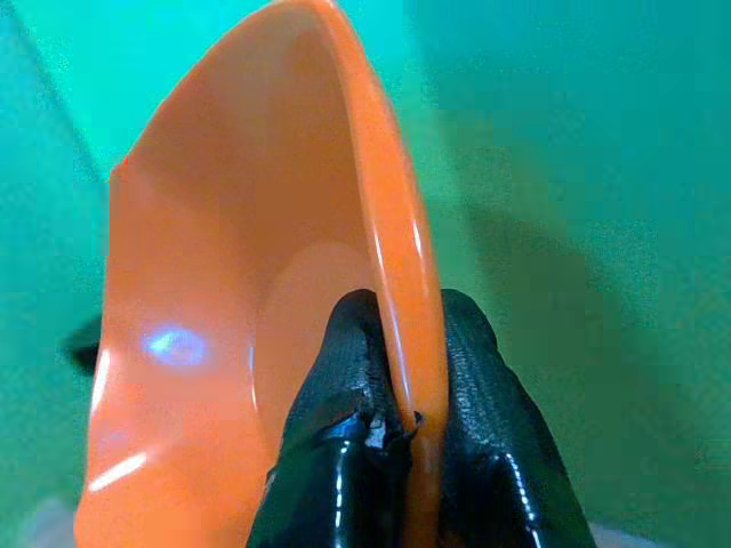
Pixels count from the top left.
From the camera, how far is the spot at 402,306 in mm?
65 millimetres
The spot at 171,214 is further than the spot at 274,74 by how much in mm?
74 millimetres
what is distance of the spot at 152,394 to the camera
[mm]
209 millimetres
The spot at 247,81 and the spot at 310,389: which of them is farther from the lens?
the spot at 247,81
how far away is the spot at 137,211 from the camera in this shot
[mm]
199 millimetres
